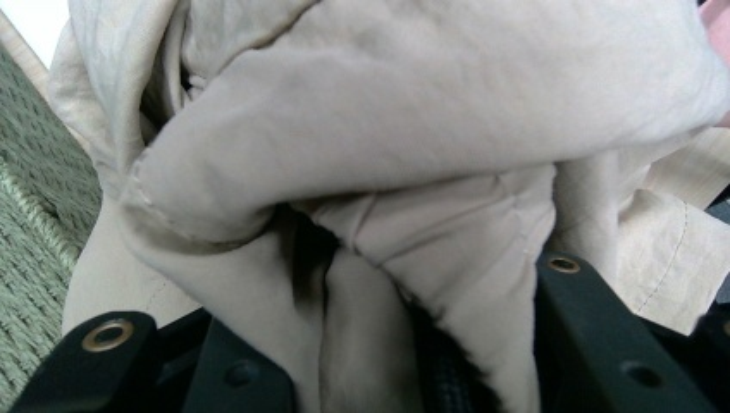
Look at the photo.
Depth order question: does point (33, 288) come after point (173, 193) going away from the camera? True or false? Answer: true
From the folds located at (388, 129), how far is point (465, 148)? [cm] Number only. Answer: 1
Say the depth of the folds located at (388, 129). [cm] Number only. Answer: 5
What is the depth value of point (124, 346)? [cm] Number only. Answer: 6
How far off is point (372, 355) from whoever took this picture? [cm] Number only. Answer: 6
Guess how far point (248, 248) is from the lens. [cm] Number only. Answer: 6
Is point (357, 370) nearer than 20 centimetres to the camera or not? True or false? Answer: true
